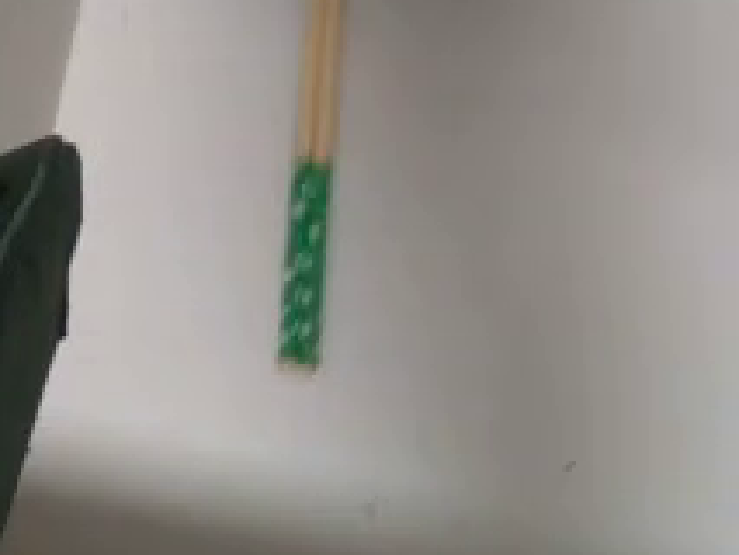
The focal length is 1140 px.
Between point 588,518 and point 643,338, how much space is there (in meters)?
0.067

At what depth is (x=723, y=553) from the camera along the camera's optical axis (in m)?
0.400

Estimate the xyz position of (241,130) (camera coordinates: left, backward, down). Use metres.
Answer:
(0.046, -0.417, -0.054)

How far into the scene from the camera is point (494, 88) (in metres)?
0.413

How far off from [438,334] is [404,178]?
0.058m

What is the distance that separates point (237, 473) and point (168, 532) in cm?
3.2

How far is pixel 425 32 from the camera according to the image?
415 mm

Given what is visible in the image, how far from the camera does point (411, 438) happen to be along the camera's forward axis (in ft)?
1.353

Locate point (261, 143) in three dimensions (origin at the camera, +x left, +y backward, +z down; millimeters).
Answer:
(39, -417, -49)

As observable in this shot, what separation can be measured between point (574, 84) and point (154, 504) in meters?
0.214

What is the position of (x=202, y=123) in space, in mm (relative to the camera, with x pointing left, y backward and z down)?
(60, -417, -57)

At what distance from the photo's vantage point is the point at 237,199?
41.7 cm

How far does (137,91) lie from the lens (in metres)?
0.416

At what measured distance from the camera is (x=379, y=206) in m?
0.415

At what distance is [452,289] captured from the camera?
0.412 metres

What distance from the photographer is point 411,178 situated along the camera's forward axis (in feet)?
1.360

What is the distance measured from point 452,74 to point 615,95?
0.197ft

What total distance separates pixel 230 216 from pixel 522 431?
0.428 ft
